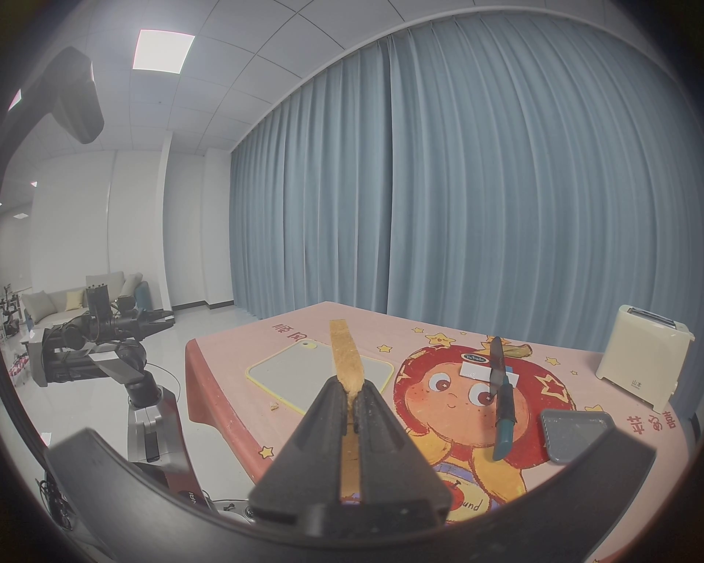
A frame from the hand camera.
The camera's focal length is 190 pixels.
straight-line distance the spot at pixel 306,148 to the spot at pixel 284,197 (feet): 1.7
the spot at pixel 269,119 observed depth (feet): 6.2
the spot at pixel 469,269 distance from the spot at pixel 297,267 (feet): 4.8
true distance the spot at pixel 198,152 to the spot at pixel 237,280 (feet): 8.2
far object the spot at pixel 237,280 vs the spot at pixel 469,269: spot at pixel 237,280
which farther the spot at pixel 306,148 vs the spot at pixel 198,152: spot at pixel 198,152
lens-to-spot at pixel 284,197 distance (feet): 5.9
